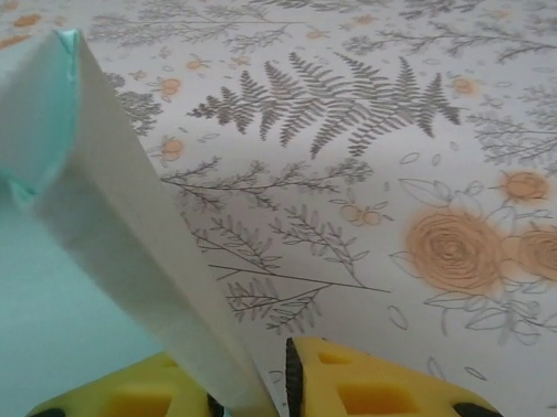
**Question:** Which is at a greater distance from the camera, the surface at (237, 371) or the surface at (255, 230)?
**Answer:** Out of the surface at (237, 371) and the surface at (255, 230), the one further from the camera is the surface at (255, 230).

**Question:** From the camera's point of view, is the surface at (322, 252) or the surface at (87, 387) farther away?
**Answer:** When the surface at (87, 387) and the surface at (322, 252) are compared by camera distance, the farther is the surface at (322, 252).

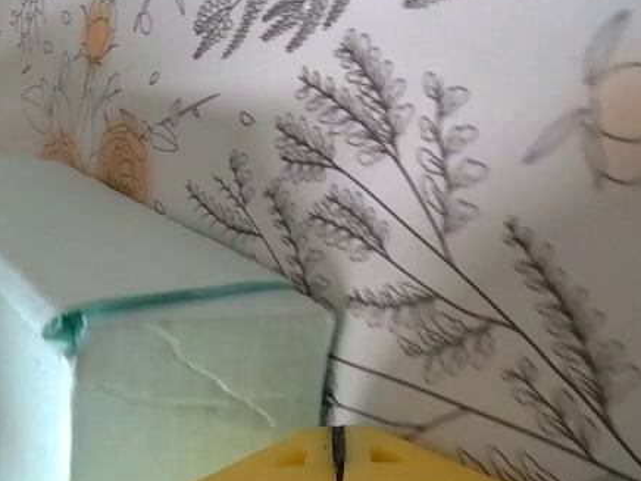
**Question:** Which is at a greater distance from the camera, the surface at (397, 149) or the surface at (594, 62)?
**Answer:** Out of the surface at (397, 149) and the surface at (594, 62), the one further from the camera is the surface at (397, 149).

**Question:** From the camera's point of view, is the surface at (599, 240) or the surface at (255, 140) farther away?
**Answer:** When the surface at (255, 140) and the surface at (599, 240) are compared by camera distance, the farther is the surface at (255, 140).

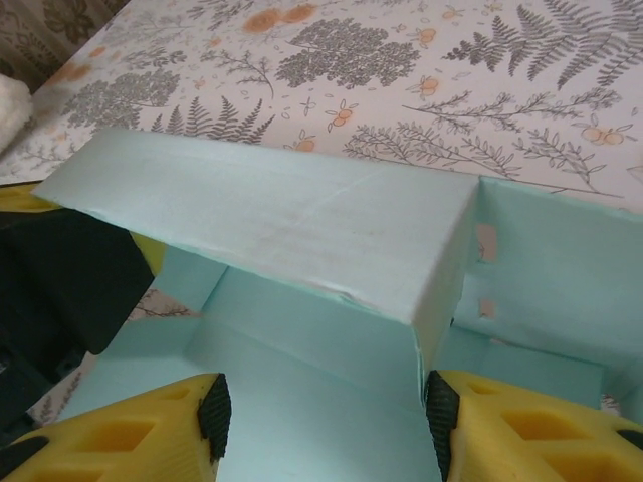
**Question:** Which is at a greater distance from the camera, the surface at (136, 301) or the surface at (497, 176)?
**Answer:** Out of the surface at (136, 301) and the surface at (497, 176), the one further from the camera is the surface at (497, 176).

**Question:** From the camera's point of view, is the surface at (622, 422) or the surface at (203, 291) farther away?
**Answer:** When the surface at (203, 291) and the surface at (622, 422) are compared by camera distance, the farther is the surface at (203, 291).

